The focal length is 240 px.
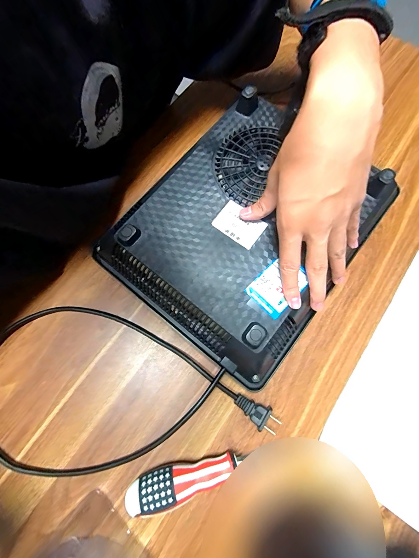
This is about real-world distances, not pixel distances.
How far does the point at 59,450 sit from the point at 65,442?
1.0cm

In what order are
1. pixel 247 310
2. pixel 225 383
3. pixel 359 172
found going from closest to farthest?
pixel 359 172 < pixel 247 310 < pixel 225 383

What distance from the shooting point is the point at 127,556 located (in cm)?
24.6

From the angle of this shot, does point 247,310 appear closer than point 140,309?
Yes

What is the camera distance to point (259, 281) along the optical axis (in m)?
0.267

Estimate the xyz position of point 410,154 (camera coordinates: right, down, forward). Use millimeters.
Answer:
(305, -189, 368)

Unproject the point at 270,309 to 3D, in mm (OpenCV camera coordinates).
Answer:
(65, 33, 260)

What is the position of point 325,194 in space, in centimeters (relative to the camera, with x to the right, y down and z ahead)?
(9.6, -7.0, 20.0)

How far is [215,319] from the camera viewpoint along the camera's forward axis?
260mm

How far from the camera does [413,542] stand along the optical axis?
252 mm

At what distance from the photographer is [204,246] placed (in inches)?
10.98

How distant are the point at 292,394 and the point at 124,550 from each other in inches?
9.32

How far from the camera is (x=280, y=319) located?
256 mm

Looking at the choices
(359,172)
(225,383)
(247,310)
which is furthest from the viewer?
(225,383)

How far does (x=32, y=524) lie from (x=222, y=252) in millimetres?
354

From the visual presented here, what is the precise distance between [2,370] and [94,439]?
0.469ft

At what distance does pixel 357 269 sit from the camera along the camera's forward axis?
12.75 inches

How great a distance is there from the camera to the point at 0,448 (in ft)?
0.893

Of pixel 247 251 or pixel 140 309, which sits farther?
pixel 140 309

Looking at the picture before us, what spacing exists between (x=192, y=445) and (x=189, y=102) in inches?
19.64

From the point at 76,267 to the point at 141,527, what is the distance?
306 millimetres

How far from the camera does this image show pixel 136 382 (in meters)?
0.290
